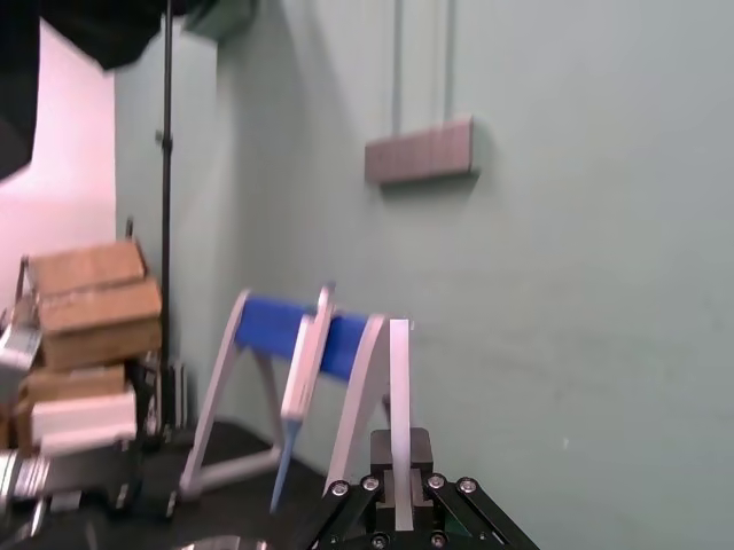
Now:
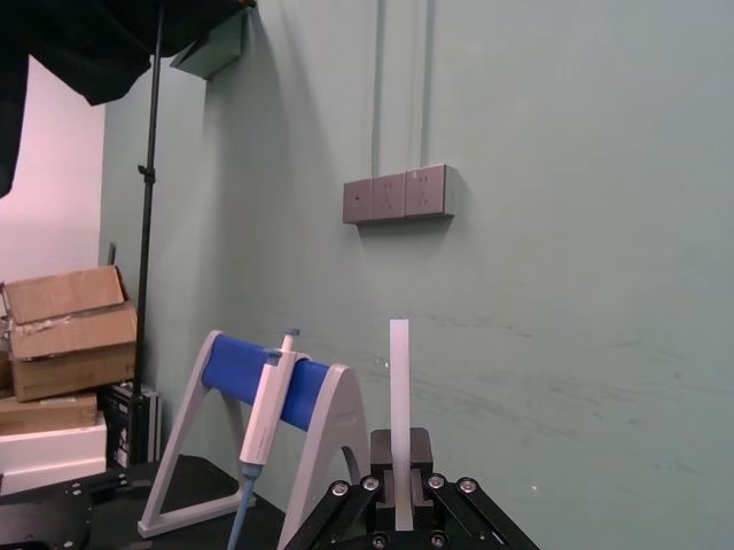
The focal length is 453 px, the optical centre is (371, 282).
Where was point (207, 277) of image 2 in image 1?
[226, 247]
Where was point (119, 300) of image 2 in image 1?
[140, 273]
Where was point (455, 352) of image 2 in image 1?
[484, 310]
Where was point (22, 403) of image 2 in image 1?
[54, 373]
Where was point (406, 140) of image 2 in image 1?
[429, 96]
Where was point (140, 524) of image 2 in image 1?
[181, 483]
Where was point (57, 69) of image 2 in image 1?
[70, 33]
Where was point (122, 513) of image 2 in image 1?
[163, 470]
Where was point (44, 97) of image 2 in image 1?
[55, 73]
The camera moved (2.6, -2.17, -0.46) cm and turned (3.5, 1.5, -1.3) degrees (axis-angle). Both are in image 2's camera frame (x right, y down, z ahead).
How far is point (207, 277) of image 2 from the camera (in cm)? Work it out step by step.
Same point in image 1: (226, 247)
Lens distortion: small
Without the rotation = (226, 247) rotated by (-3.5, -1.5, 1.3) degrees = (214, 271)
Parallax in x = 214 − 207 = 7 px, too small to triangulate
Depth ≈ 147.1 cm
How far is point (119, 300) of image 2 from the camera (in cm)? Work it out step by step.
Same point in image 1: (140, 273)
Lens distortion: small
Without the rotation = (140, 273) rotated by (-3.5, -1.5, 1.3) degrees = (125, 295)
Parallax in x = 125 − 119 = 6 px, too small to triangulate
Depth ≈ 172.5 cm
